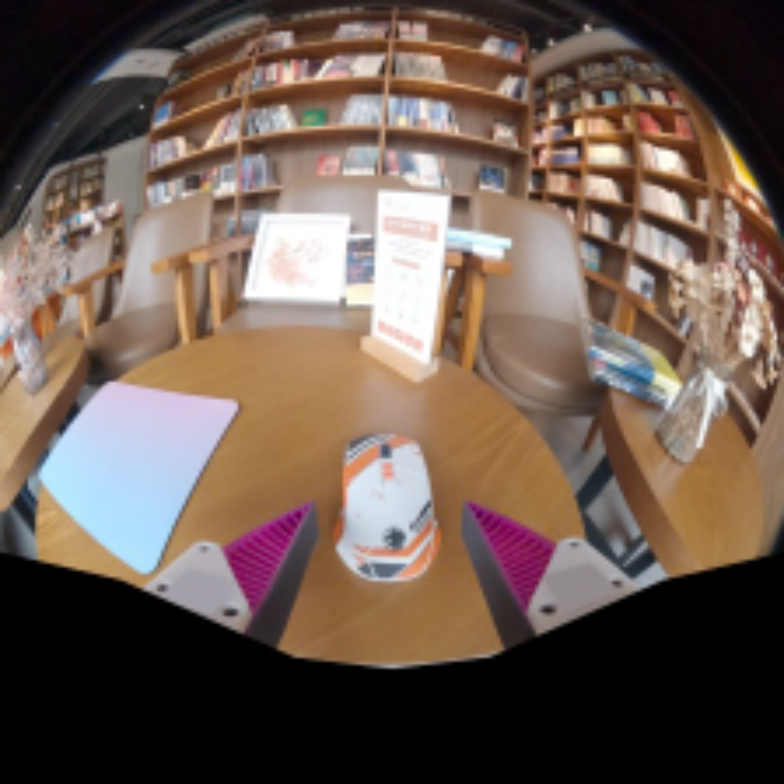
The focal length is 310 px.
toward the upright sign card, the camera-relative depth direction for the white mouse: farther
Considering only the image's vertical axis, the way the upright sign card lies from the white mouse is up.
